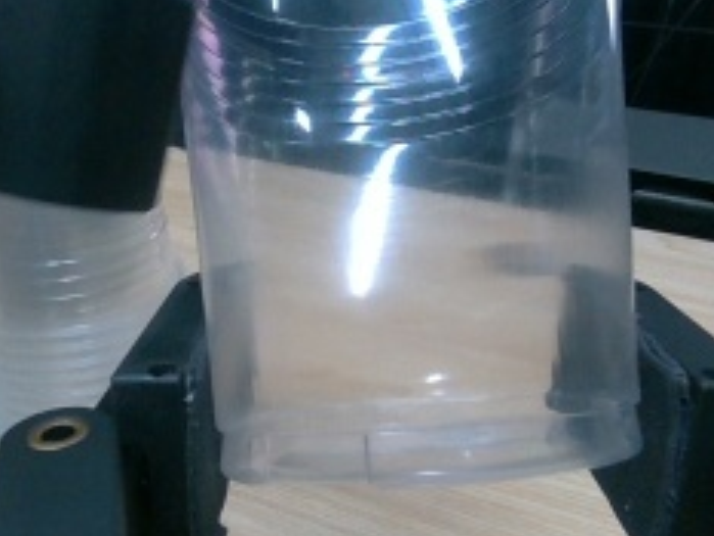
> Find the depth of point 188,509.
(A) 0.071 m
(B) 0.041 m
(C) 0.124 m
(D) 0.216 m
(A) 0.071 m
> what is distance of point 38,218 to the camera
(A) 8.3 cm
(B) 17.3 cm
(B) 17.3 cm
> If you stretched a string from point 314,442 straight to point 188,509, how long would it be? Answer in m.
0.016 m.
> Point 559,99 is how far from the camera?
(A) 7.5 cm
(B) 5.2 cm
(A) 7.5 cm
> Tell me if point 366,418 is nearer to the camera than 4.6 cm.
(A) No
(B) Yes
(A) No
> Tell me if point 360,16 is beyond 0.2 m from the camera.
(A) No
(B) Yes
(A) No
